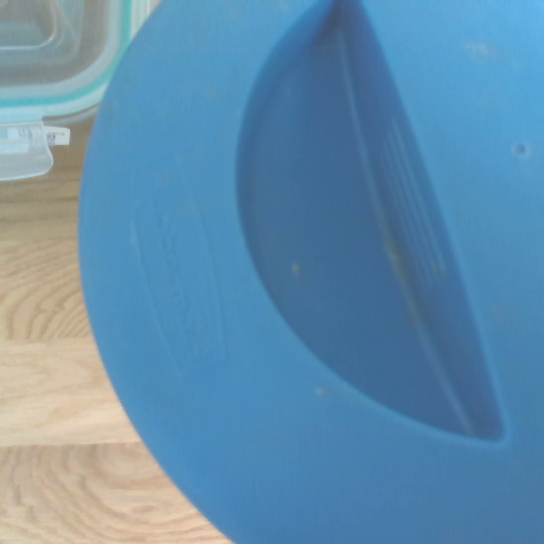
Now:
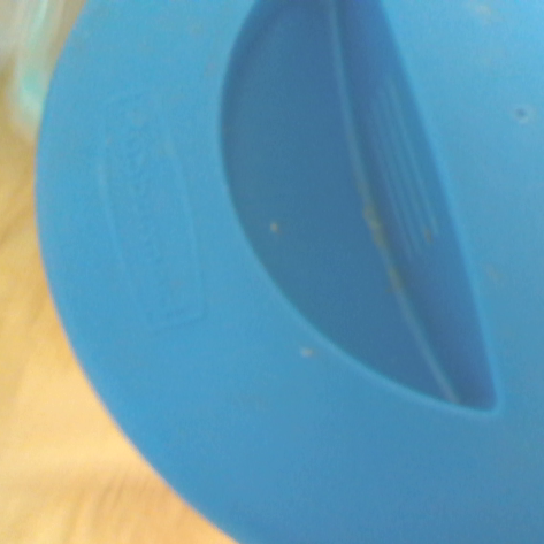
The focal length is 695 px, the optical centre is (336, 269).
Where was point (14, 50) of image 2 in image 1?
out of view
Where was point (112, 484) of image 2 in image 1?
[4, 476]
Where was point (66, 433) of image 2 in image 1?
out of view
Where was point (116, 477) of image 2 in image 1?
[8, 468]
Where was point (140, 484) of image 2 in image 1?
[34, 474]
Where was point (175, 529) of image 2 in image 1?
[72, 517]
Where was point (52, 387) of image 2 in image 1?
out of view
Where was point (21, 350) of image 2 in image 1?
out of view
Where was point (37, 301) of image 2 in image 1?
out of view
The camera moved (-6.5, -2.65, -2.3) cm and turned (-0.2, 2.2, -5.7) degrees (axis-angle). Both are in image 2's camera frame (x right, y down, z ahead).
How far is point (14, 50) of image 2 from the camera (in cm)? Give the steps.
In image 1: out of view, so can't triangulate
Estimated depth ≈ 39.3 cm
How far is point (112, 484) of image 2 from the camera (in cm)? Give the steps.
In image 1: (4, 476)
Lens distortion: small
With the camera's turn undone = (4, 476) rotated by (0.2, -2.2, 5.7) degrees = (-48, 442)
Parallax in x = -48 − 112 = -160 px
Pixels from centre = -48 − 336 = -384 px
Depth = (focal length × move right − pixels from centre × move ahead) ÷ parallax = (695 × (-6.5) − (-384) × (-2.3)) ÷ (-160) = (-4517.5 − 883.2) ÷ (-160) = -5400.7 ÷ (-160) = 33.8 cm
